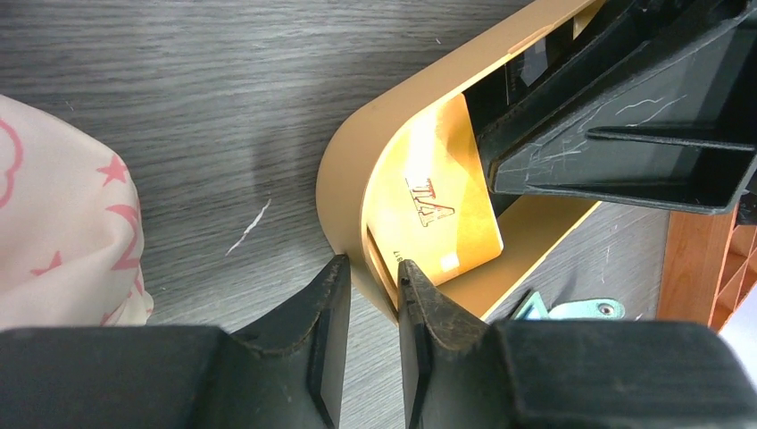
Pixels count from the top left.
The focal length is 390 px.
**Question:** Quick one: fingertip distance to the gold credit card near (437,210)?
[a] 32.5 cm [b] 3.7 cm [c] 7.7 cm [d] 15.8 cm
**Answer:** b

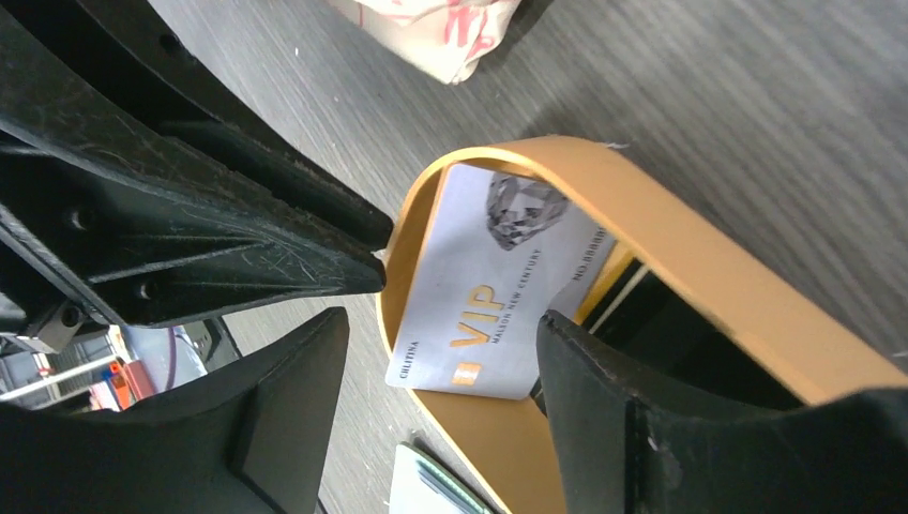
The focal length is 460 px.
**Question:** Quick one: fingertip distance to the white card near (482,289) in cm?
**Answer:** 1.8 cm

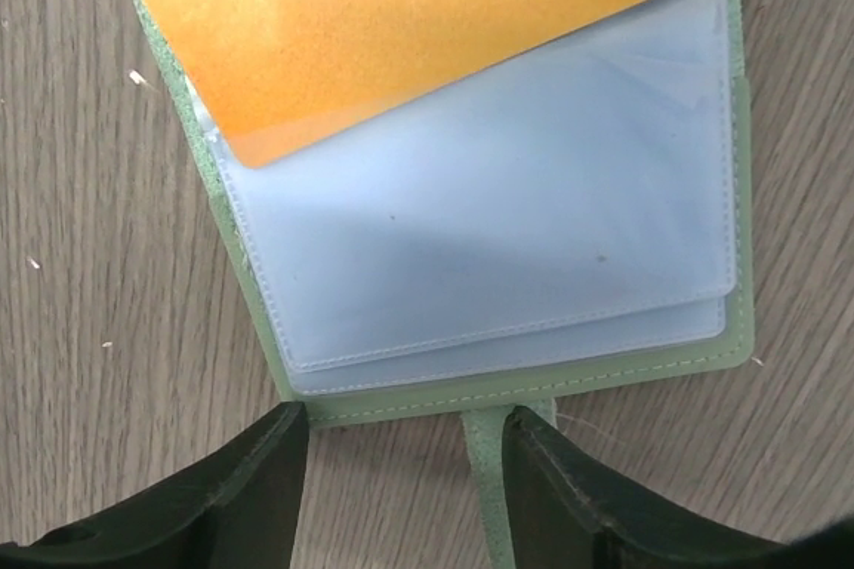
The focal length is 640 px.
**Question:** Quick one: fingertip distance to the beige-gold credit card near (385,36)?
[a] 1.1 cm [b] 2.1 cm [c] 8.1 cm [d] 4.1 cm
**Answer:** c

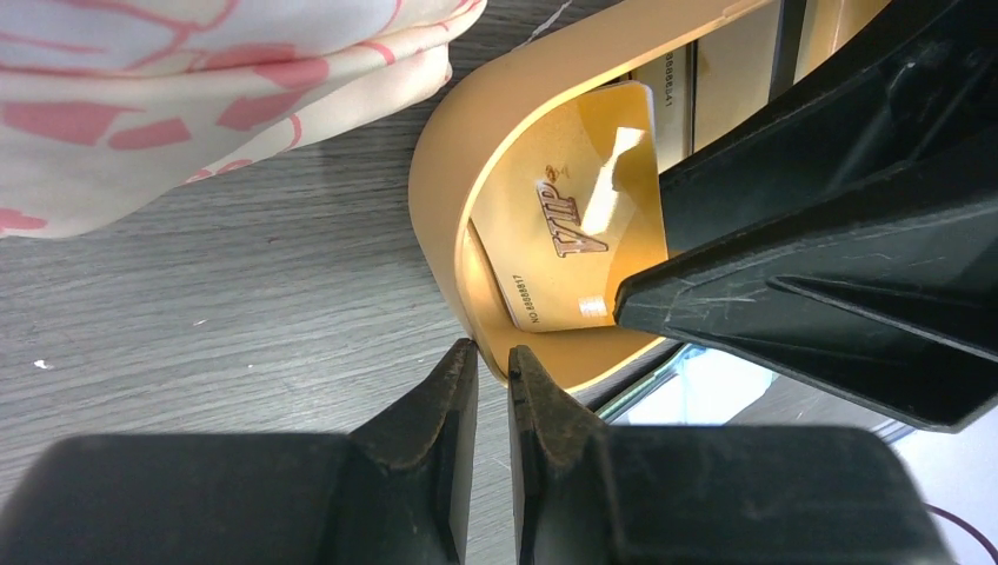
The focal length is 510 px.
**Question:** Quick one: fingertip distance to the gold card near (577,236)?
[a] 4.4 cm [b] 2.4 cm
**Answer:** a

